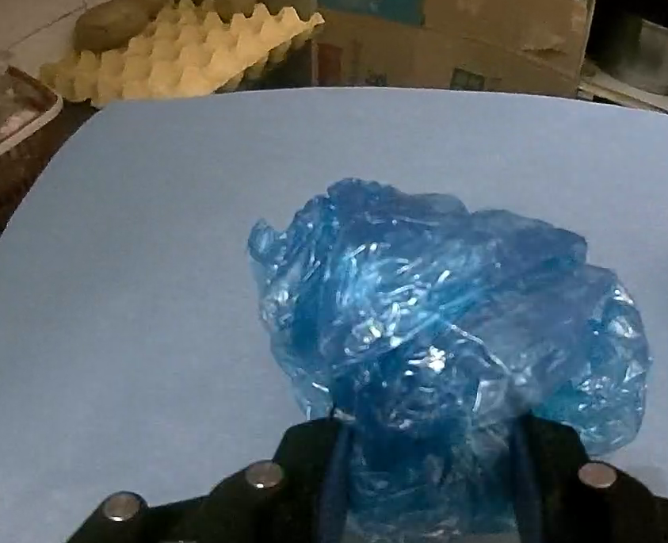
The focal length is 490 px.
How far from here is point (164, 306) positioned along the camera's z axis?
20.8cm

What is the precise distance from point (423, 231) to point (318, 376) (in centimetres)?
4.2

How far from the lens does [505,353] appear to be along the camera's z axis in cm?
9.4

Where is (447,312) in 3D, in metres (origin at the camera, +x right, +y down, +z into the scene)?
(0.023, 0.009, 0.099)

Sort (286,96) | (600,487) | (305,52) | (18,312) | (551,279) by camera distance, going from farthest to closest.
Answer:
1. (305,52)
2. (286,96)
3. (18,312)
4. (551,279)
5. (600,487)

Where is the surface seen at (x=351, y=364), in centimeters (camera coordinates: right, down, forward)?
(0.3, 2.0, 10.3)

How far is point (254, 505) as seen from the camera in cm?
7.1

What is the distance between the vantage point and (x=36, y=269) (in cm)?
23.0

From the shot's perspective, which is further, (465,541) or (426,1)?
(426,1)

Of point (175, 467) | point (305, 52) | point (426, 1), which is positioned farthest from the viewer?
point (305, 52)

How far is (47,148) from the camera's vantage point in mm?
352

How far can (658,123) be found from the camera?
288 millimetres

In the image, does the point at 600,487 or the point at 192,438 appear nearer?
the point at 600,487

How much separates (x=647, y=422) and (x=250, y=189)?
21.8 centimetres

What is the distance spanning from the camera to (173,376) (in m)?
0.18

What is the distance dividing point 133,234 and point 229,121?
0.341 feet

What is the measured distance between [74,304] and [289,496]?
182 millimetres

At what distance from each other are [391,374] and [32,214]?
26.6 centimetres

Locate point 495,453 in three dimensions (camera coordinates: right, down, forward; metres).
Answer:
(0.032, 0.038, 0.092)

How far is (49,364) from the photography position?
0.19 m

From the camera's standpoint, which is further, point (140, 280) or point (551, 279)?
point (140, 280)

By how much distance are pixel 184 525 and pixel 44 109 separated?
0.40 m

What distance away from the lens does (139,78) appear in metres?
0.48
